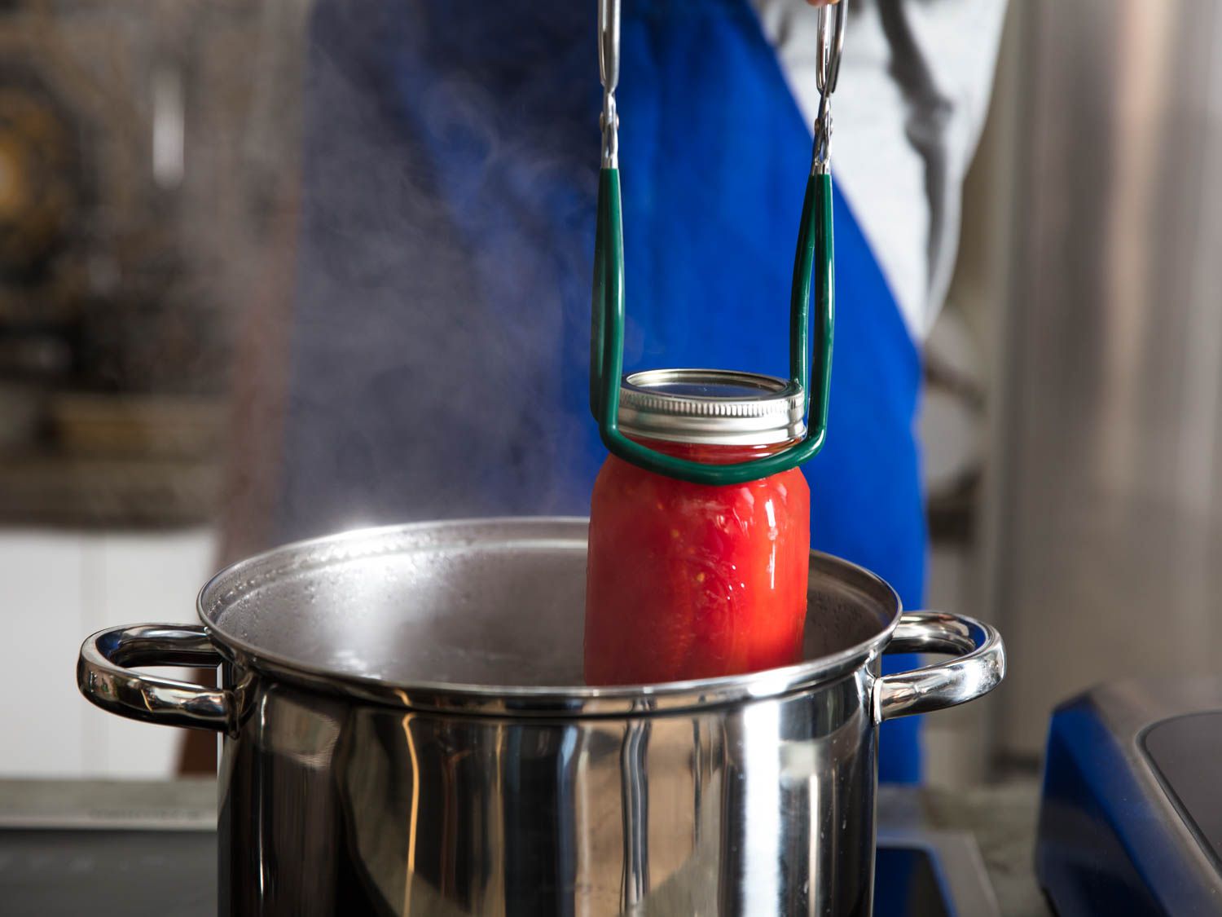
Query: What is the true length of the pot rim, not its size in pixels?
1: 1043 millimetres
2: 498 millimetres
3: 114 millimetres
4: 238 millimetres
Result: 4
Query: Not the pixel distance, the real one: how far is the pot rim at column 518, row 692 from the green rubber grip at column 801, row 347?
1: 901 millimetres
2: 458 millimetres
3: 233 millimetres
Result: 3
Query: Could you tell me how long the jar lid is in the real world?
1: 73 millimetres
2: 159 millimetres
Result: 1
